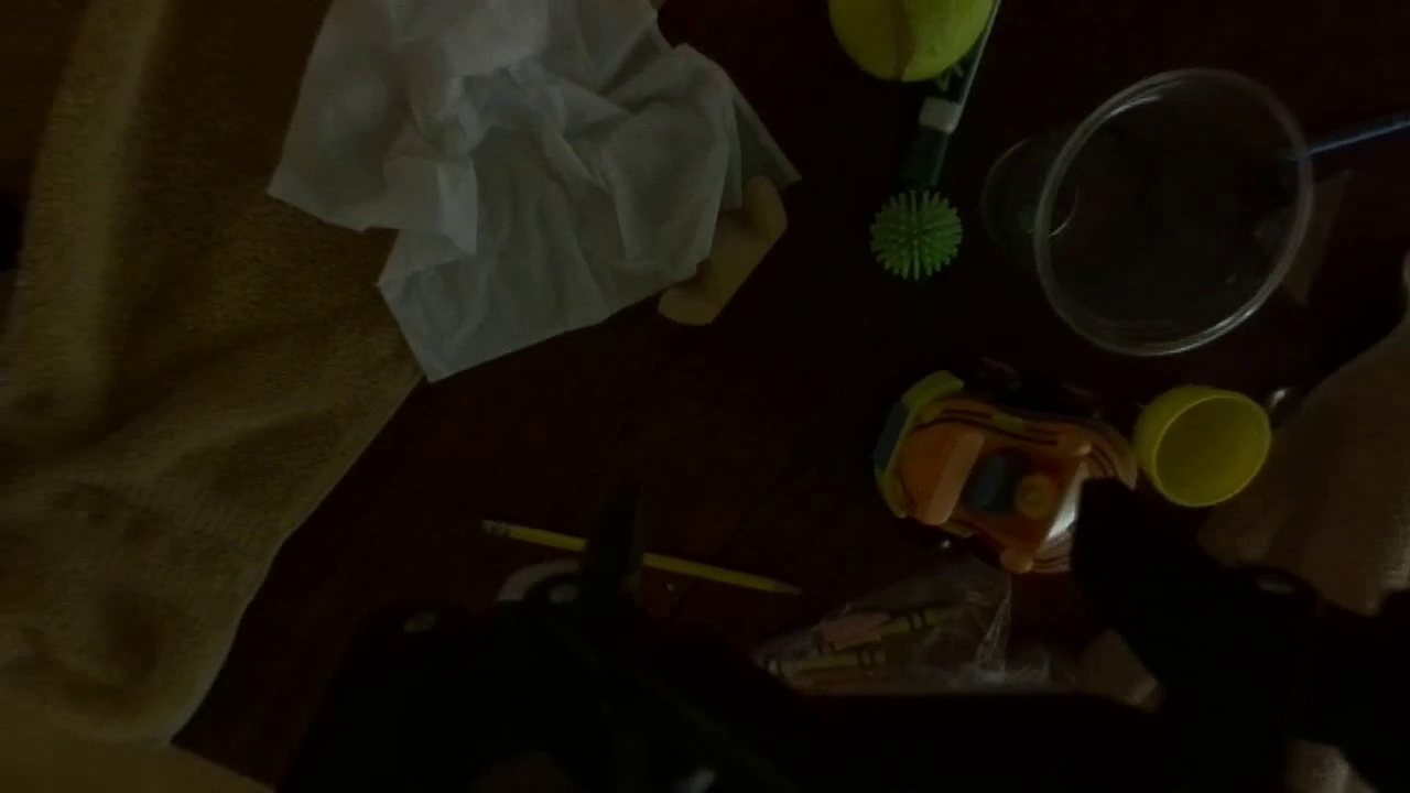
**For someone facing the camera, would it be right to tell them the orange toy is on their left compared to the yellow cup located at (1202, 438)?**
no

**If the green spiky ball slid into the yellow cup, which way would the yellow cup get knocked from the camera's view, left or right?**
right

